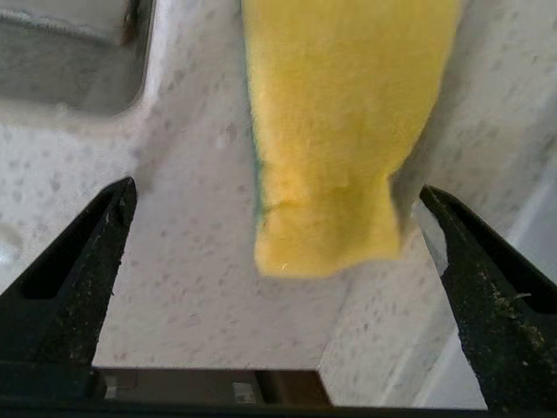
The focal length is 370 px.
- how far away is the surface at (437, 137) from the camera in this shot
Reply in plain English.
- The camera is 13.1cm from the surface at (437, 137).
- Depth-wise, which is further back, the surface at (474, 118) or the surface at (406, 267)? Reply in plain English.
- The more distant is the surface at (406, 267).
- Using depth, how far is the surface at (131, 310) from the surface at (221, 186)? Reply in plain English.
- I get 6.6cm.
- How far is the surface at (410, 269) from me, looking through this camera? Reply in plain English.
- I'd estimate 14.9cm.
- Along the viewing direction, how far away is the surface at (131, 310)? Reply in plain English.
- Depth: 15.2cm.
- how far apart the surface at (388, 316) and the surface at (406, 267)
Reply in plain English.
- Roughly 2.3cm in a straight line.
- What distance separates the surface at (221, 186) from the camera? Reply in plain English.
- Looks like 14.4cm.
